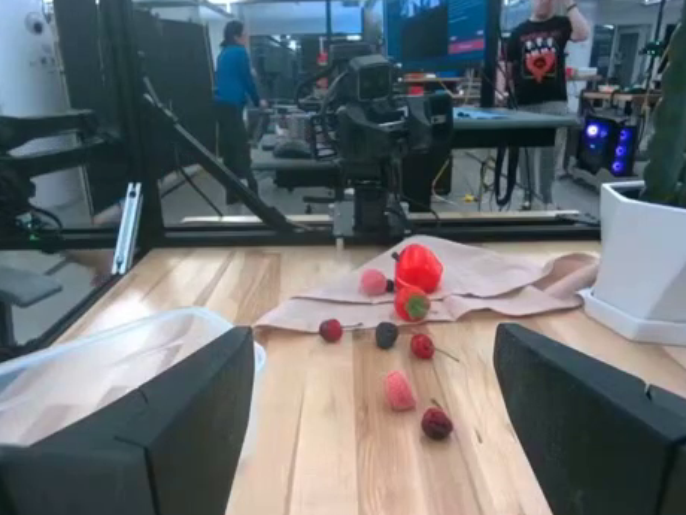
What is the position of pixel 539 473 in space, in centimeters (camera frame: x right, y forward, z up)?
(3.6, 8.9, -4.0)

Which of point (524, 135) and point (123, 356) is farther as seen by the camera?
point (524, 135)

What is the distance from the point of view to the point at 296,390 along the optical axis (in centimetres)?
42.9

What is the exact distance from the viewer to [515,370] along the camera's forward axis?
97 millimetres

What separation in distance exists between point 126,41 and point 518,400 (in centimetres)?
75.6

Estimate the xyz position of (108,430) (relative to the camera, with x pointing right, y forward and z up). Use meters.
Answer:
(-0.030, 0.060, -0.022)

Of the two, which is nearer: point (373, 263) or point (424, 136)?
point (424, 136)

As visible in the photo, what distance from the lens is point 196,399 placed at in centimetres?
7.1

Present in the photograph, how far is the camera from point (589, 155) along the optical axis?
518.4 cm

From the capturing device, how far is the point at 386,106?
1.982 ft

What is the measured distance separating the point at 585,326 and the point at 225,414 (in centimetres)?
53.2

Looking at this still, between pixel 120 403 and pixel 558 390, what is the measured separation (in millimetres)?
70

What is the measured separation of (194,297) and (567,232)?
600 mm

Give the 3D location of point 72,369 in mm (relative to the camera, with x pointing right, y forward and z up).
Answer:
(-201, 349, -83)

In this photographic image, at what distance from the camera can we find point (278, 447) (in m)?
0.36

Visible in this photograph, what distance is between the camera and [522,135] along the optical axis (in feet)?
4.06

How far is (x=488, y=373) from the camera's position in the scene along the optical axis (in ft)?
1.48

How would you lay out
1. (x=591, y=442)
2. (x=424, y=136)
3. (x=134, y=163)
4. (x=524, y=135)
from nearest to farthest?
(x=591, y=442) < (x=424, y=136) < (x=134, y=163) < (x=524, y=135)

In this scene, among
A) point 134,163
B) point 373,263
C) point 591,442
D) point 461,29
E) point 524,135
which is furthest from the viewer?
point 524,135

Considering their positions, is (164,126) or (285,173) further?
(285,173)

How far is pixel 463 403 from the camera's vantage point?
41.0 centimetres

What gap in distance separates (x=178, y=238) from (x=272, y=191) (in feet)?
1.38

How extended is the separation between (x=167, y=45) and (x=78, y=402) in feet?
10.86
